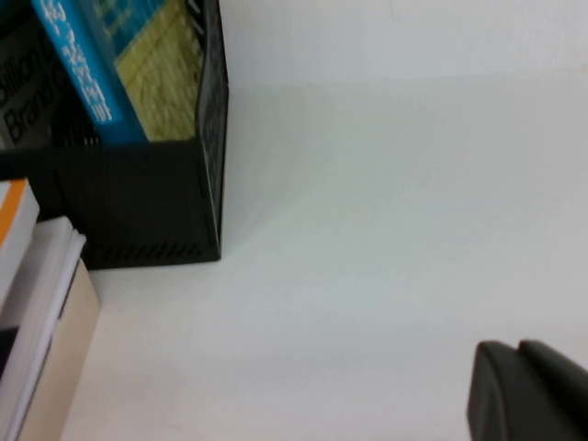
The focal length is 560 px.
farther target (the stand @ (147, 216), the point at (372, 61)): the point at (372, 61)
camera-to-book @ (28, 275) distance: 30.5 cm
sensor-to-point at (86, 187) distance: 33.1 cm
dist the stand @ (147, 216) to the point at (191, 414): 12.6 cm
